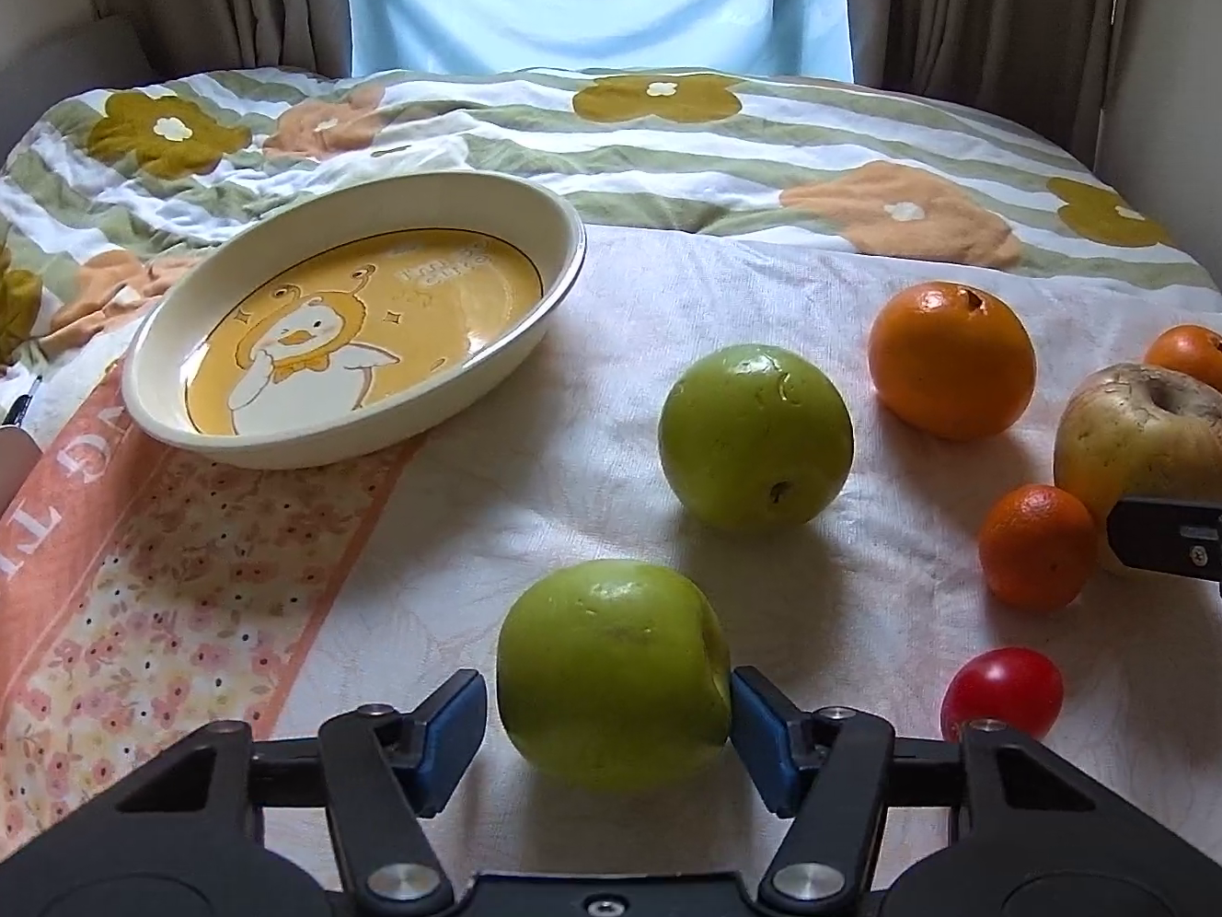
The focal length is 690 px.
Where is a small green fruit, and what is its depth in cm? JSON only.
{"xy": [612, 655], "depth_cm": 12.1}
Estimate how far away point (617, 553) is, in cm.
19.6
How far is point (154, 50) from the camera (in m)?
1.043
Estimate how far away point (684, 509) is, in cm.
20.4
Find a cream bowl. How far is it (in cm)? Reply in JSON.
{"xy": [249, 327], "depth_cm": 27.8}
